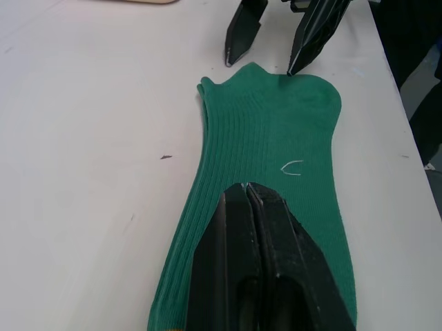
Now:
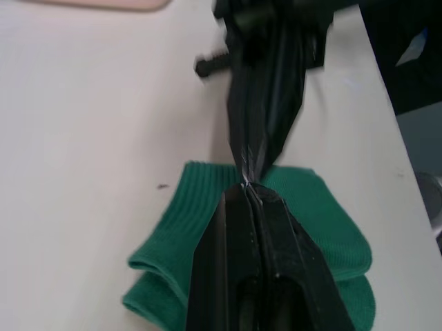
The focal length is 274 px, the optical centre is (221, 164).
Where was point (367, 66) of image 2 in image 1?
[377, 53]
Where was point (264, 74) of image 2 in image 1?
moved
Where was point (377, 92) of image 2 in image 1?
[386, 78]
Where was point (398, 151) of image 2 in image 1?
[407, 133]
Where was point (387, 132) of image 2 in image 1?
[395, 115]
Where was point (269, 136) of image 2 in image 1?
moved
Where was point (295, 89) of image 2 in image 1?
moved
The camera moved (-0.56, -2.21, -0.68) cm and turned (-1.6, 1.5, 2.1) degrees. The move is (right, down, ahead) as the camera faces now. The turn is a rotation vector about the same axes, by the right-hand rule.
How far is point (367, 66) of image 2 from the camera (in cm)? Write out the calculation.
In image 1: (377, 53)
Lens distortion: small
With the camera's turn undone = (377, 53) rotated by (1.6, -1.5, -2.1) degrees = (365, 40)
Shift in y = 40 - 66 = -26 px
Pixels from centre = 40 - 164 = -124 px
Depth = (focal length × move down - pixels from centre × move ahead) / shift = (274 × (-2.21) - (-124) × (-0.68)) / (-26) = (-605.54 - 84.32) / (-26) = -689.86 / (-26) = 26.5 cm
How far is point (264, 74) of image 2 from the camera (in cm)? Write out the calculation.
In image 1: it moved, so can't triangulate
Depth by eye ≈ 11.9 cm
